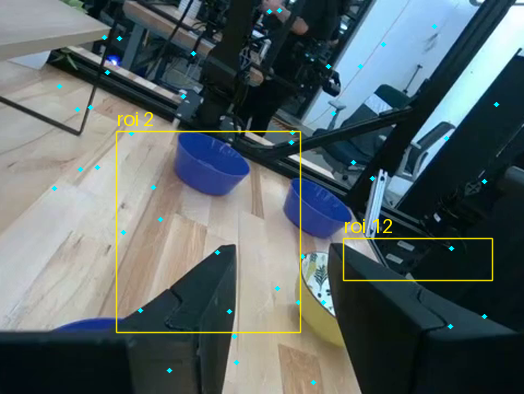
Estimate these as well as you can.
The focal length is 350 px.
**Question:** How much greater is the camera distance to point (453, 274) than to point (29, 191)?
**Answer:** 84.4 in

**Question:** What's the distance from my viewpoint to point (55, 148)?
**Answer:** 16.7 in

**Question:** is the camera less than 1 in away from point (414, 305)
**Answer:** no

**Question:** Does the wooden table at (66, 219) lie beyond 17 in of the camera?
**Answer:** no

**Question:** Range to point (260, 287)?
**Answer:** 15.9 in

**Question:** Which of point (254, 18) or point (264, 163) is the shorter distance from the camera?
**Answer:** point (254, 18)

